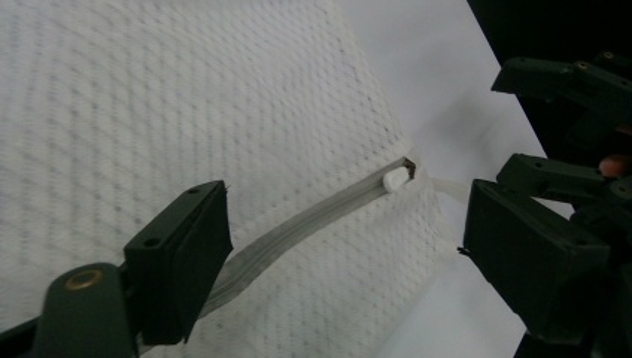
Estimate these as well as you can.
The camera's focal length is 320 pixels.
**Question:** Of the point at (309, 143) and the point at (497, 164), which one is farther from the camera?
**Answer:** The point at (497, 164)

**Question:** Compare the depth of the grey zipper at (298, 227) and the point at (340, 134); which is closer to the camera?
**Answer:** The grey zipper at (298, 227)

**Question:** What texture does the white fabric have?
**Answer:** A mesh of small holes

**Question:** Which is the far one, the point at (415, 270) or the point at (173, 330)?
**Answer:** The point at (415, 270)

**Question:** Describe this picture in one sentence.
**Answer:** Dark gripper fingers are positioned over a white mesh fabric item with a closure running across it, lying on a plain white surface.

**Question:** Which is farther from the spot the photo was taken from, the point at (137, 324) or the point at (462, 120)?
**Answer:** The point at (462, 120)

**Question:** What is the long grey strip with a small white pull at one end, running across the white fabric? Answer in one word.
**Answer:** Zipper

